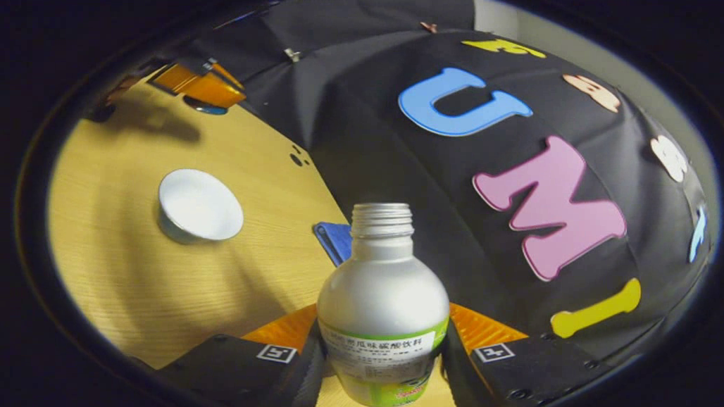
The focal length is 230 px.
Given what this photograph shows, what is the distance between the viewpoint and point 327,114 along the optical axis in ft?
1.88

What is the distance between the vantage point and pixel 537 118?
1.337 ft

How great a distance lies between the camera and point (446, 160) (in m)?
0.51

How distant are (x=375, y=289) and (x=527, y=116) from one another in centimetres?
61.1

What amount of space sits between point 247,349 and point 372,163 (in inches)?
22.06

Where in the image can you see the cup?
(200, 205)

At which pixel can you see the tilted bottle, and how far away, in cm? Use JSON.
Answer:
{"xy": [382, 312], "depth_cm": 7.7}

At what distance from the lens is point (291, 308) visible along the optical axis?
216mm

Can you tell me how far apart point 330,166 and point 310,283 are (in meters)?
0.41

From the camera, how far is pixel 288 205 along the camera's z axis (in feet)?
1.30

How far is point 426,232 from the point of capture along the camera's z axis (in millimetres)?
516

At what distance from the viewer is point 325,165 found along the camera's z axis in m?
0.63

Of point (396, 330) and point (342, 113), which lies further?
point (342, 113)

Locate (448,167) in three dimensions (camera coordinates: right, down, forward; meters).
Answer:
(0.207, -0.101, 0.508)

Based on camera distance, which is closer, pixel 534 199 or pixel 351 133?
pixel 534 199

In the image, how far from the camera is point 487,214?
1.484 feet

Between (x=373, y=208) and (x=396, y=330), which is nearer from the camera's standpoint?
(x=396, y=330)

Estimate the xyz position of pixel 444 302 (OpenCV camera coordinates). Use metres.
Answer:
(0.038, 0.052, 0.090)

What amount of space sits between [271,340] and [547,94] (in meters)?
0.76
